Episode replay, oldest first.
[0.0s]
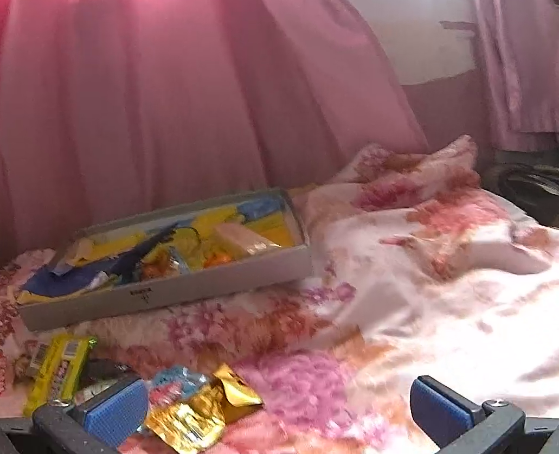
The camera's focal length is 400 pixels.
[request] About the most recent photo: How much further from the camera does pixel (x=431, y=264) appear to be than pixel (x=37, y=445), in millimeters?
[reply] 379 mm
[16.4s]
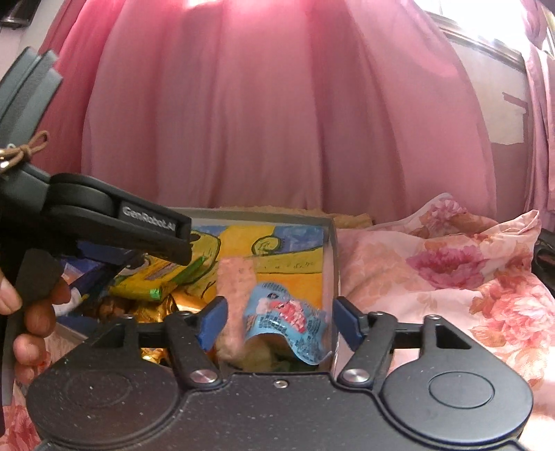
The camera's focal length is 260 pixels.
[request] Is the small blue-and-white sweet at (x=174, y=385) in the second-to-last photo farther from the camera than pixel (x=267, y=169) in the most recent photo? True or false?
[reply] false
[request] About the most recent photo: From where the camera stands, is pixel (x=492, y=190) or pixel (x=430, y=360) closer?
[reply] pixel (x=430, y=360)
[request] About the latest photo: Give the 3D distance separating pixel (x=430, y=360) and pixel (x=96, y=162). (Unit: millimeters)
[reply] 658 mm
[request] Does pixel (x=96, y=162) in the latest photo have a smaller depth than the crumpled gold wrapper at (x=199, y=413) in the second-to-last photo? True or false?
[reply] false
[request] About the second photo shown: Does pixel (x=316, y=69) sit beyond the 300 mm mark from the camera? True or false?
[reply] true
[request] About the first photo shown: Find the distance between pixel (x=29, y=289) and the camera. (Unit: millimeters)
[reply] 444 mm
